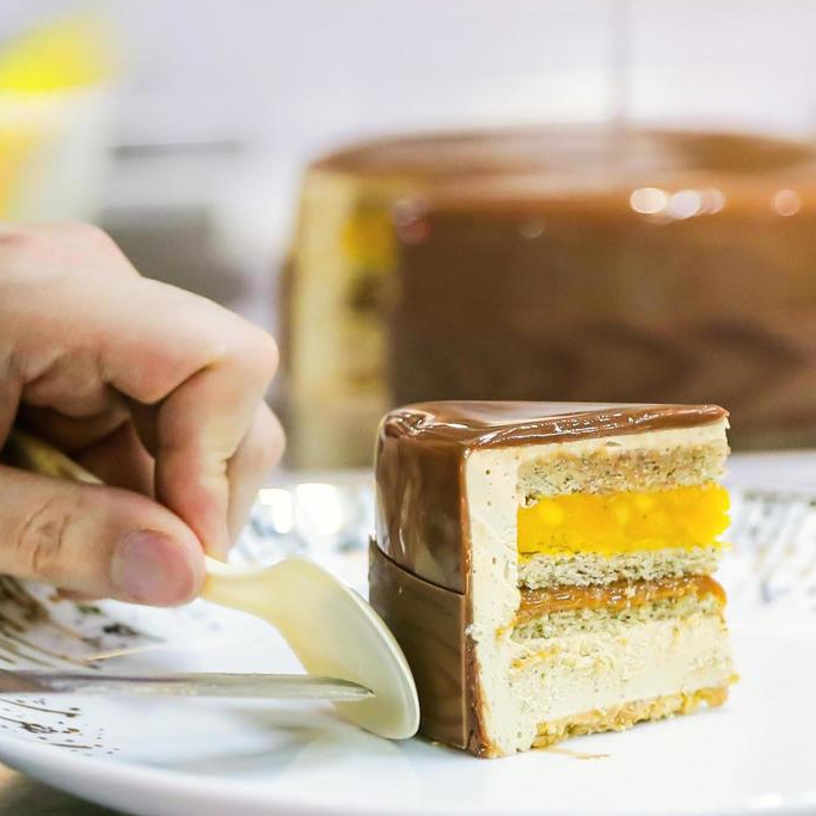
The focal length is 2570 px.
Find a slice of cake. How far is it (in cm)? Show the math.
Pixel: (553, 565)
Endpoints: (376, 522), (723, 603)
Apparent size = sqrt((723 - 376)**2 + (603 - 522)**2) = 356 px
Physical size ~ 7.1 cm
Depth = focal length * physical size / apparent size = 2570 * 7.1 / 356 = 51.3 cm
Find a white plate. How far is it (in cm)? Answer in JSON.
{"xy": [741, 781], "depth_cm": 47.4}
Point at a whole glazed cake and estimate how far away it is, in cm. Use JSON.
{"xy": [606, 281], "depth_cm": 73.7}
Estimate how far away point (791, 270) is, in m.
0.749
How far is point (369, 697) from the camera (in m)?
0.485
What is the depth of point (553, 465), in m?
0.509
